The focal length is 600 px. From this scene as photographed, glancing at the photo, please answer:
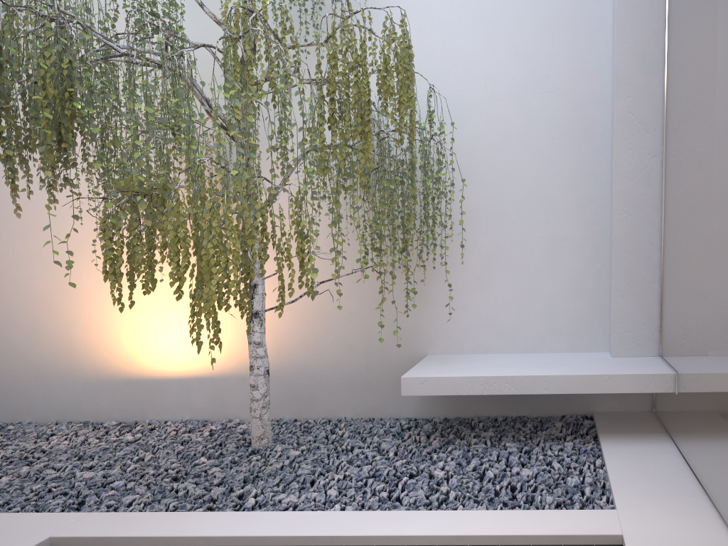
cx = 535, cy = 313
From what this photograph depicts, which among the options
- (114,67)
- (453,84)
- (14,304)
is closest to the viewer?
(114,67)

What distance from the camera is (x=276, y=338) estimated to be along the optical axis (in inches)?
153

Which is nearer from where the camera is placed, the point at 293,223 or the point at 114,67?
the point at 293,223

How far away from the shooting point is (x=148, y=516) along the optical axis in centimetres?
242

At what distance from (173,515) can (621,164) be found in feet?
9.17

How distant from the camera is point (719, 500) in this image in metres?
2.31

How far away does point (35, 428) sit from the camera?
3845 mm

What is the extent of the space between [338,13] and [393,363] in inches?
86.5

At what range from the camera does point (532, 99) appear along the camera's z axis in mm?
3669

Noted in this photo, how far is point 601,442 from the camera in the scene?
322cm

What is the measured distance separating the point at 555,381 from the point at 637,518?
995 millimetres

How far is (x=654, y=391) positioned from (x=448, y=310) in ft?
4.71

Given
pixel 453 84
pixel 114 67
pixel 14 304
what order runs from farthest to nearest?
pixel 14 304
pixel 453 84
pixel 114 67

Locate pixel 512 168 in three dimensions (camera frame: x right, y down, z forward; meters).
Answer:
(-0.14, -0.90, 3.72)

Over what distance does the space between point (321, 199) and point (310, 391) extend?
1.25 m

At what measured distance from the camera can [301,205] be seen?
2.48 meters

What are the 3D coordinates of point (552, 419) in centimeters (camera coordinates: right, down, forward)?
(14, 67, 376)

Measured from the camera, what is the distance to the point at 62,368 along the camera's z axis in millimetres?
3953

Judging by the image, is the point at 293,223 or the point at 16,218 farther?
the point at 16,218

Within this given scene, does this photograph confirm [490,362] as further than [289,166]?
Yes

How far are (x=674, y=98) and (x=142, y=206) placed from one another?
2546 mm

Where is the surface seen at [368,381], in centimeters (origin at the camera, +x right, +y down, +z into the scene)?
(-106, 44, 389)

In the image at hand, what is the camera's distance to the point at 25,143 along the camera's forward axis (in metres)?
2.42
